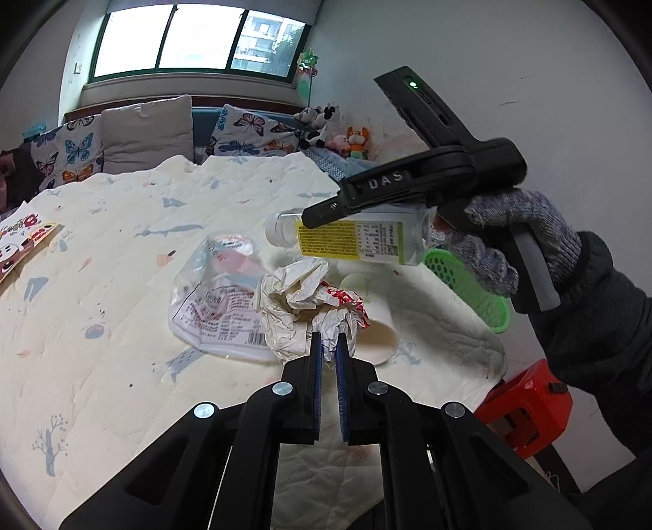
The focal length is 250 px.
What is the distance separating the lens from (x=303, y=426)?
64 millimetres

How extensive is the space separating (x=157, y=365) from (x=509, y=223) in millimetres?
295

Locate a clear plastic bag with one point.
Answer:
(219, 302)

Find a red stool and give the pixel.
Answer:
(525, 403)

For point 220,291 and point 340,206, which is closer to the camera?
point 340,206

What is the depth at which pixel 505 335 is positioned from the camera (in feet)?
3.166

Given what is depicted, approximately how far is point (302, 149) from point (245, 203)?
4.719 ft

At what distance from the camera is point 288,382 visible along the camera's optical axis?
0.278 feet

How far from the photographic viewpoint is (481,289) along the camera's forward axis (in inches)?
23.13

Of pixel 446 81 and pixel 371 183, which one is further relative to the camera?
pixel 446 81

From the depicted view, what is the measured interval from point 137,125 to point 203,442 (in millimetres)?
1627

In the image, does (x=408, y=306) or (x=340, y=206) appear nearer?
(x=340, y=206)

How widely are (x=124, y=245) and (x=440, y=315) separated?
463 mm

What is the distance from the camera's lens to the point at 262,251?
0.332 metres

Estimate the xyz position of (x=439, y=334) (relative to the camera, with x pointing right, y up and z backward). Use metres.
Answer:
(0.154, -0.077, -0.309)

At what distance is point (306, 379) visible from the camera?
86 millimetres

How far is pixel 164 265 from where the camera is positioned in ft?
0.846

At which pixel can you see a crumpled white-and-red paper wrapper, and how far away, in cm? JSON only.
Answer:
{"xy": [297, 302], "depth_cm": 13.6}

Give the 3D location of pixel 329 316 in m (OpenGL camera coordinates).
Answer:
(0.002, -0.020, -0.130)

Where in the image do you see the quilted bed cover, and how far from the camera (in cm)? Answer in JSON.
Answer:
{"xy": [122, 366], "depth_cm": 15.7}

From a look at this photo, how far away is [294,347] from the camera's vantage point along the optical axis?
13.8cm
